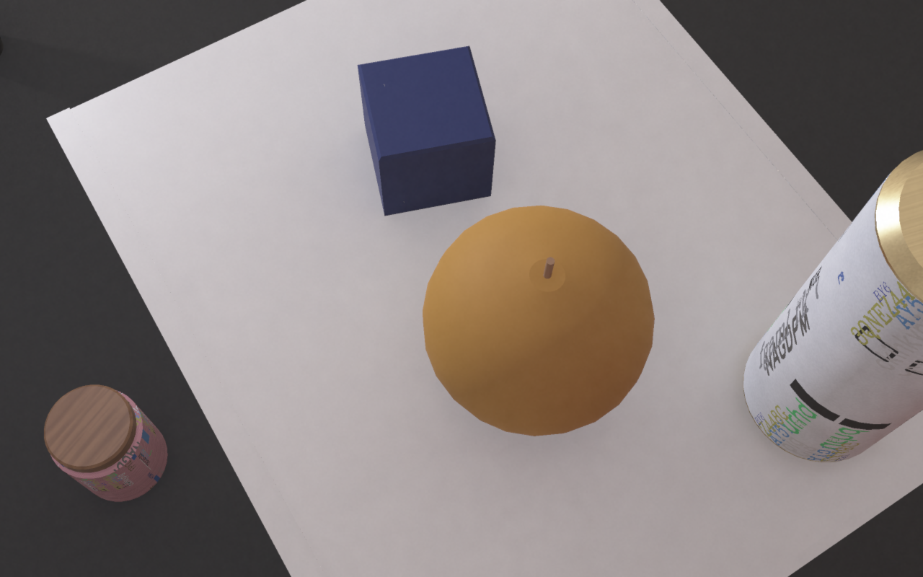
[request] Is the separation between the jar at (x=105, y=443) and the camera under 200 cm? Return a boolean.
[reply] true
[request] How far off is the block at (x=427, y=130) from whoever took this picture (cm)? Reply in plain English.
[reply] It's about 37.0 cm away.
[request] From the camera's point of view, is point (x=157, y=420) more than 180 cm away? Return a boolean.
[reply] false
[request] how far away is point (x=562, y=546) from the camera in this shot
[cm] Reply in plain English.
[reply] Around 35.2 cm.
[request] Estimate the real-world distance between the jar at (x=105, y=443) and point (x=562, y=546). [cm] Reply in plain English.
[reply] Best guess: 57.6 cm.
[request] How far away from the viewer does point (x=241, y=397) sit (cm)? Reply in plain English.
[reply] That's 37.2 cm.
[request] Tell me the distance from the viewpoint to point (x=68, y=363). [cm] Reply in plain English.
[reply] Approximately 97.1 cm.
